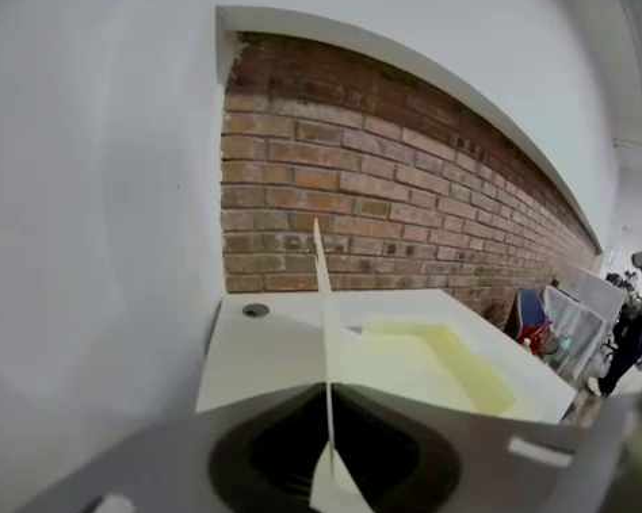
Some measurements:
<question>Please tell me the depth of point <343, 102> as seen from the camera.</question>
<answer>48.0 centimetres</answer>
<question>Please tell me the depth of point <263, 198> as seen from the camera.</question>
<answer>50.2 centimetres</answer>
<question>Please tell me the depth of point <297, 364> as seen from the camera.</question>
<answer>33.2 centimetres</answer>
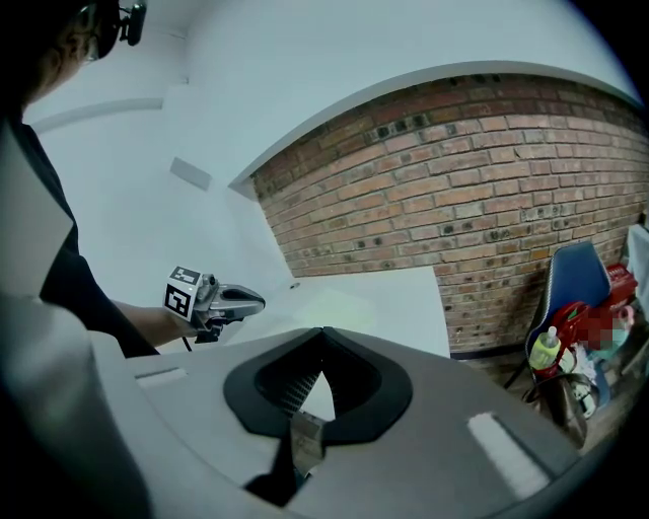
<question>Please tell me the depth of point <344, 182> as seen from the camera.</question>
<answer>59.6 centimetres</answer>
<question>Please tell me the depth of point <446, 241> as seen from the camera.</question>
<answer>51.6 centimetres</answer>
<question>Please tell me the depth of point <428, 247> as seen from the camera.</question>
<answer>55.9 centimetres</answer>
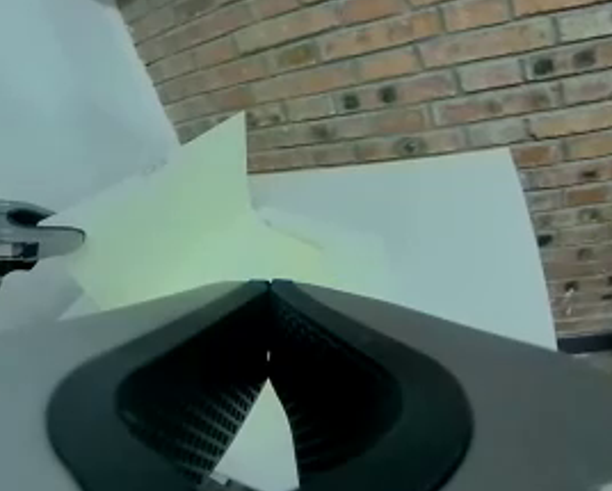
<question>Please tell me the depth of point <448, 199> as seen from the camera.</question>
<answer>57.0 centimetres</answer>
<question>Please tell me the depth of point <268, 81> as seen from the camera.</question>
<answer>66.6 centimetres</answer>
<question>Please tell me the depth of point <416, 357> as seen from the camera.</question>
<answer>7.9 centimetres</answer>
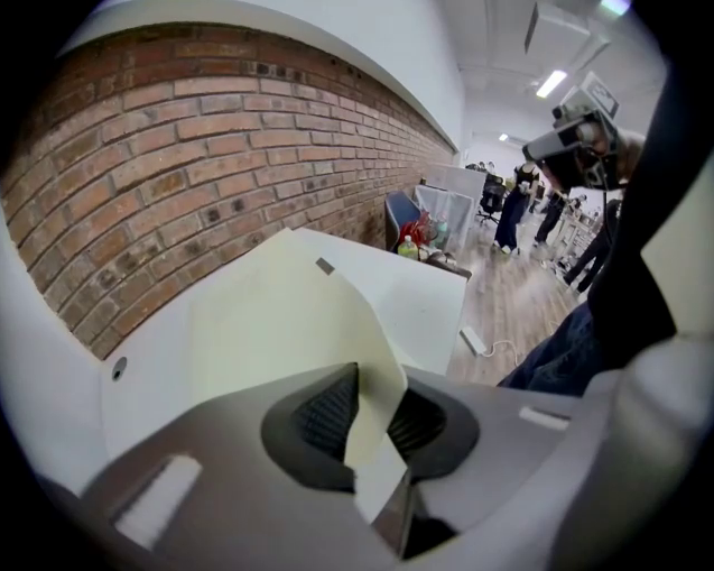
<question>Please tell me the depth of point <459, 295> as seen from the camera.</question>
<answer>33.6 centimetres</answer>
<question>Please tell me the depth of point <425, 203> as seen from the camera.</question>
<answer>161.2 centimetres</answer>
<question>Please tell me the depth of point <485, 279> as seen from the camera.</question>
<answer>154.6 centimetres</answer>
